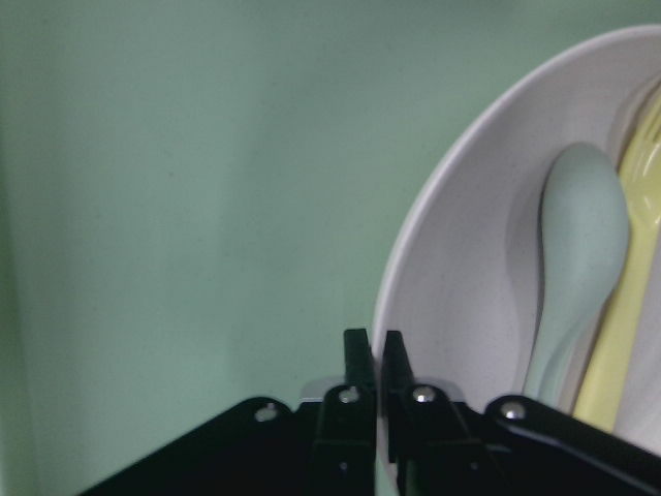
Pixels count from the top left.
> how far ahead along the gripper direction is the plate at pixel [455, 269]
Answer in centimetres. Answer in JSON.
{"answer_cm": 0.8}
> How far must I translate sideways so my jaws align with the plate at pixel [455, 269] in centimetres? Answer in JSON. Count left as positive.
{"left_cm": -2.7}
